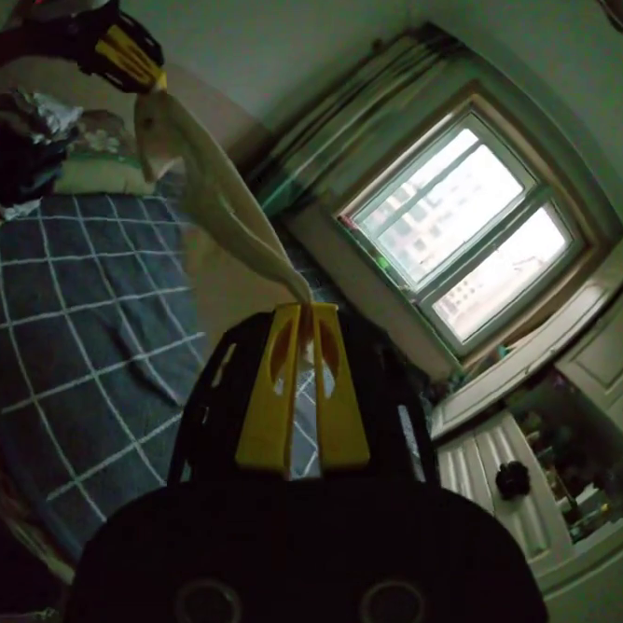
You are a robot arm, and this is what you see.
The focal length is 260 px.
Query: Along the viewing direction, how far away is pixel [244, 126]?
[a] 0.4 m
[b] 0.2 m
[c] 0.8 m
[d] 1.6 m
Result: d
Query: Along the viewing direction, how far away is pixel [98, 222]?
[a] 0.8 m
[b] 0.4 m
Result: a
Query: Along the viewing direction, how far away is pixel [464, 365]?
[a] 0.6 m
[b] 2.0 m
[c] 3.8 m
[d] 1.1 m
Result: b
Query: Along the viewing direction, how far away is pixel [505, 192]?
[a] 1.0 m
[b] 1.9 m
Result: b
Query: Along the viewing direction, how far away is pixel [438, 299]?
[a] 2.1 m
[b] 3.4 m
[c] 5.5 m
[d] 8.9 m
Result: a
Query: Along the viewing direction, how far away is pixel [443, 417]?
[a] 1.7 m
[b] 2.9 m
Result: a
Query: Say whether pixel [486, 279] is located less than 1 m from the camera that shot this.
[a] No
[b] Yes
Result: a
